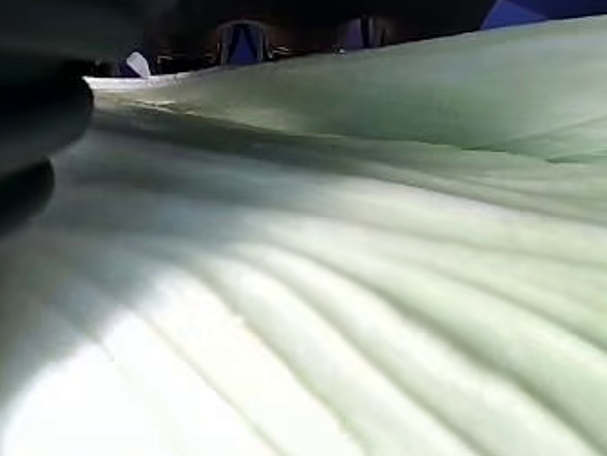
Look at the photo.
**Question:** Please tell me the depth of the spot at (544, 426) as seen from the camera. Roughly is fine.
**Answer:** 7 centimeters

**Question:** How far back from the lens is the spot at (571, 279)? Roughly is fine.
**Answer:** 8 centimeters

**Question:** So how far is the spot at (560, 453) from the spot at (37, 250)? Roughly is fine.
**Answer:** 7 centimeters

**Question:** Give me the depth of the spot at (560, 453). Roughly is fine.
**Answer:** 7 centimeters

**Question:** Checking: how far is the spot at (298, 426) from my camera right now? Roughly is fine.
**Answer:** 7 centimeters

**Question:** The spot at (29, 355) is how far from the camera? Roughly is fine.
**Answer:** 7 centimeters

